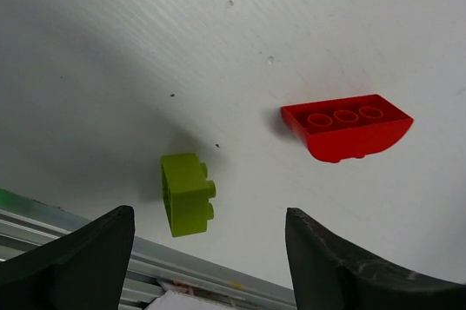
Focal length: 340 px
- Turn the photo upside down with a half-turn. Is the yellow-green lego at column 189, row 190 then to the right or left of the red lego at column 357, row 127?
= right
- Trimming the picture strip by strip from its bottom, does the red lego at column 357, row 127 survive longer than the yellow-green lego at column 189, row 190?
= yes
- If the photo were rotated 90 degrees clockwise, which would be further left: the red lego at column 357, row 127 or the yellow-green lego at column 189, row 190?
= the yellow-green lego
- A gripper sweeps horizontally across the image from the right edge to the left edge. Which does it pass first, the red lego at column 357, row 127 or the yellow-green lego at column 189, row 190?
= the red lego
